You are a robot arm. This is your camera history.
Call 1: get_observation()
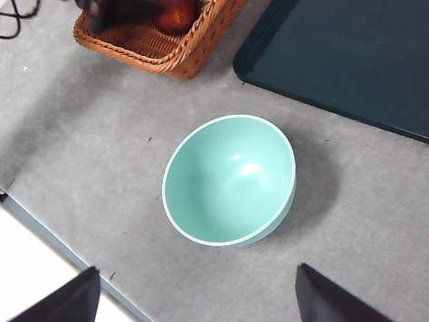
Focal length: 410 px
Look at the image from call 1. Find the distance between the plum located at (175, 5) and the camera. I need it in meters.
It's about 0.465 m away.
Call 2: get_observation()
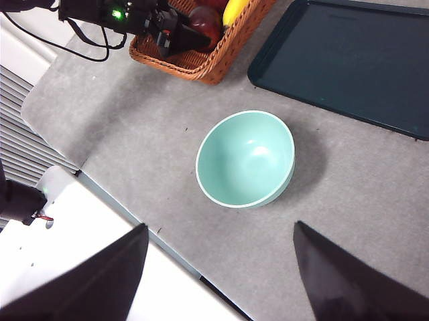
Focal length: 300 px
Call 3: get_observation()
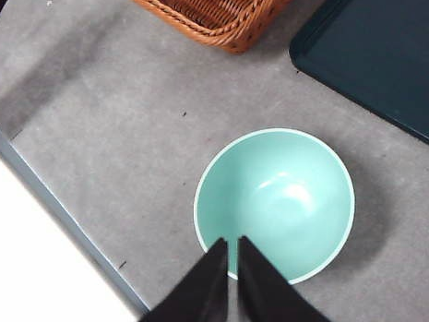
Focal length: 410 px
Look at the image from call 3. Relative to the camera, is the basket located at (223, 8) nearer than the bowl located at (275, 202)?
No.
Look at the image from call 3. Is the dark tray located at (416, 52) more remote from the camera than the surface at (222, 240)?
Yes.
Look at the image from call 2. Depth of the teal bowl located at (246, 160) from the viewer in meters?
The teal bowl located at (246, 160) sits about 0.391 m away.
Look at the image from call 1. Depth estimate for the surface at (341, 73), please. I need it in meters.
Somewhere near 0.403 m.
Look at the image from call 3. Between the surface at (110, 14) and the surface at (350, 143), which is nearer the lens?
Should be the surface at (350, 143).
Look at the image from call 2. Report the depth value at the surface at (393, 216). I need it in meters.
The camera is 0.302 m from the surface at (393, 216).
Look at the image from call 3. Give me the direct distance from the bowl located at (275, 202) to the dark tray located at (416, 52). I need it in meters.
Around 0.186 m.
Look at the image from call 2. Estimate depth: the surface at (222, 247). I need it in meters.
Maybe 0.368 m.
